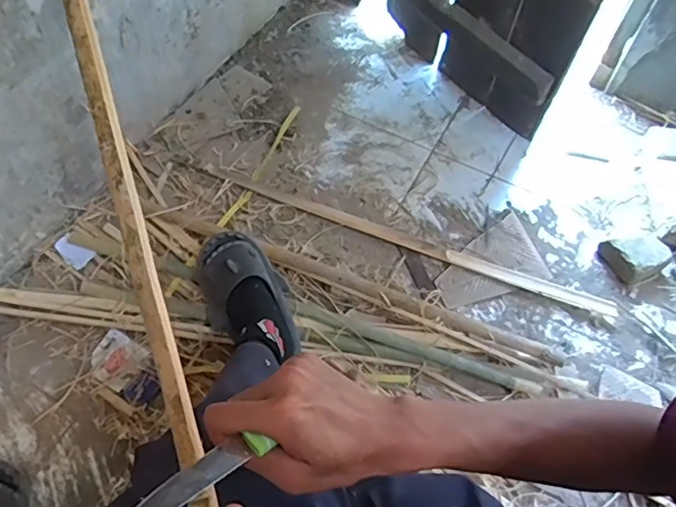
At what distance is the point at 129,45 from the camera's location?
1.163m

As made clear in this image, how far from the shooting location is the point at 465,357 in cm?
105.8

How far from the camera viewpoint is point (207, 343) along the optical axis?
1038 mm

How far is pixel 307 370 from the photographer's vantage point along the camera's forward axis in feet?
1.246

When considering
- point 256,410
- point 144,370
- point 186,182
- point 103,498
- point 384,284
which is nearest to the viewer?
point 256,410

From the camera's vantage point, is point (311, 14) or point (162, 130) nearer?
point (162, 130)

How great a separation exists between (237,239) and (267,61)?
70.7 cm

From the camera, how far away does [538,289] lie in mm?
1180

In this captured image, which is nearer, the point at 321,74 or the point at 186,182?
the point at 186,182

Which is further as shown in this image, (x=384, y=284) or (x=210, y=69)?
(x=210, y=69)

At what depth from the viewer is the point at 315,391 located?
1.207 ft

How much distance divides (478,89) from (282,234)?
69.4 centimetres

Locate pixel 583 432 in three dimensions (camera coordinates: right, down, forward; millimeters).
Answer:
(194, 141, 435)

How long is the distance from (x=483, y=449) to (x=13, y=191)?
1011mm

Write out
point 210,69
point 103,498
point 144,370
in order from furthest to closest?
point 210,69, point 144,370, point 103,498

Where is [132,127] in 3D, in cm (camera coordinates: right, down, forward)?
(-48.4, -29.8, 130.0)

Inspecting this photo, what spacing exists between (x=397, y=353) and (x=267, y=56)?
3.122ft

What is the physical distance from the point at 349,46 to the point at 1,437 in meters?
1.281

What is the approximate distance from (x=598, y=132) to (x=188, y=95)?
3.653ft

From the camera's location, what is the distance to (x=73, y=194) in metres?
1.200

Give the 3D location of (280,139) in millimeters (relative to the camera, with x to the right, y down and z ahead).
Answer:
(-142, -281, 1358)

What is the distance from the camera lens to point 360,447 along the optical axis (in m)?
0.374

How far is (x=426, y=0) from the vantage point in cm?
145.8
